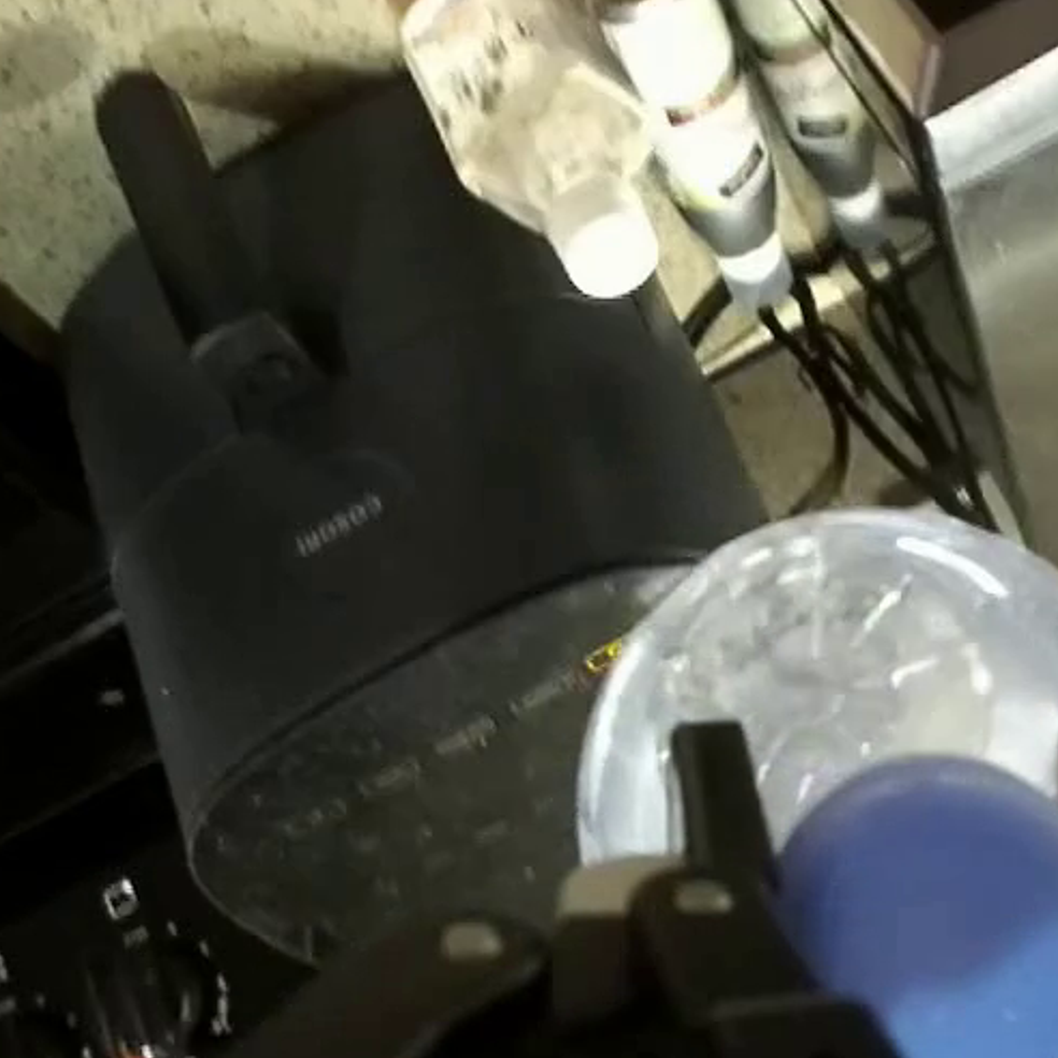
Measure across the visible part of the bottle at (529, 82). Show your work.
Physical span ≈ 6.2 cm
Edges: (438, 128), (601, 46)
Apparent span = √((601 − 438)² + (128 − 46)²) = 182 px
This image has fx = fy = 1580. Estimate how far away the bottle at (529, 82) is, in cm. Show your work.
Distance = focal length × physical span ÷ apparent span = 1580 × 6.2 ÷ 182 = 53.8 cm
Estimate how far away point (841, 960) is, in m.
0.136
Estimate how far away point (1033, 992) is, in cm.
13.7
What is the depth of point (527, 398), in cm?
56.8
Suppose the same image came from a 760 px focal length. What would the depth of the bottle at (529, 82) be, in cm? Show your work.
Distance = focal length × physical span ÷ apparent span = 760 × 6.2 ÷ 182 = 25.9 cm
